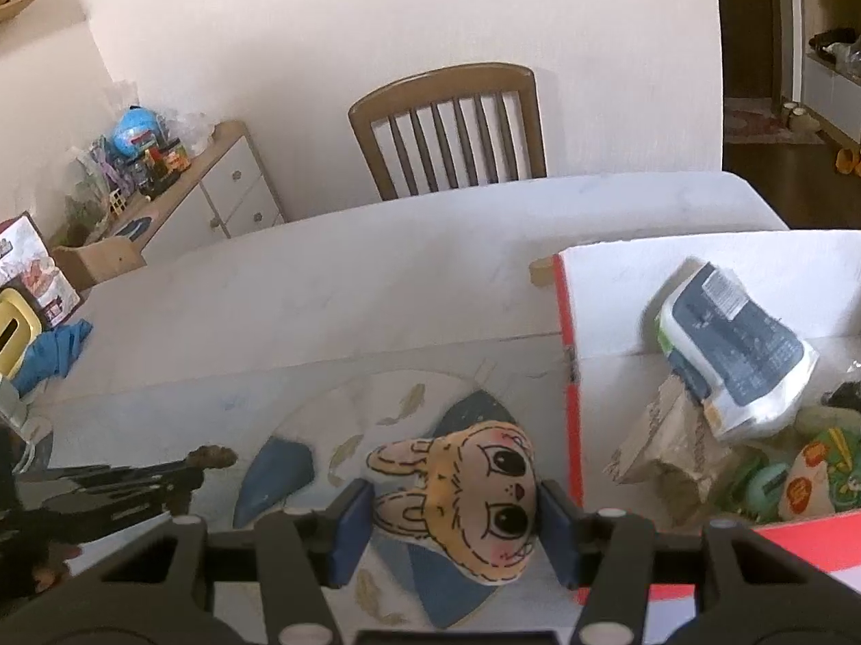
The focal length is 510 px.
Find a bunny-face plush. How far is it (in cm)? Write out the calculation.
Pixel: (470, 508)
Edges: (446, 435), (465, 574)
Span in the image = sqrt((465 - 446)**2 + (574 - 435)**2) = 140 px
True span ~ 3.9 cm
Distance from the camera = focal length * true span / span in the image = 510 * 3.9 / 140 = 14.2 cm
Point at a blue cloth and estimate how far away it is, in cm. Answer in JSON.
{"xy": [52, 351], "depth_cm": 62.3}
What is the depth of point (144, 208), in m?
0.95
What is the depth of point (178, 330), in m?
0.60
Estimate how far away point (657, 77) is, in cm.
108.0
